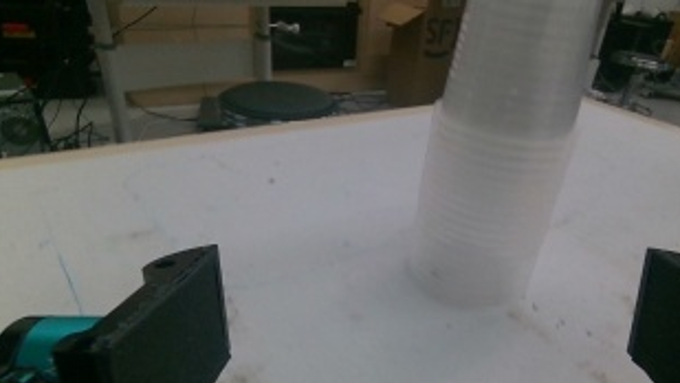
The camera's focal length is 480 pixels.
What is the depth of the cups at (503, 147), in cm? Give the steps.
Real span: about 6.8 cm
Edges: (429, 133), (569, 161)
Apparent span = sqrt((569 - 429)^2 + (161 - 133)^2) = 143 px
Depth = focal length * real span / apparent span = 480 * 6.8 / 143 = 22.8 cm
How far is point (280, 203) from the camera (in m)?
0.33
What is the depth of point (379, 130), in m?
0.48
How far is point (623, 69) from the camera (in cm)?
281.9
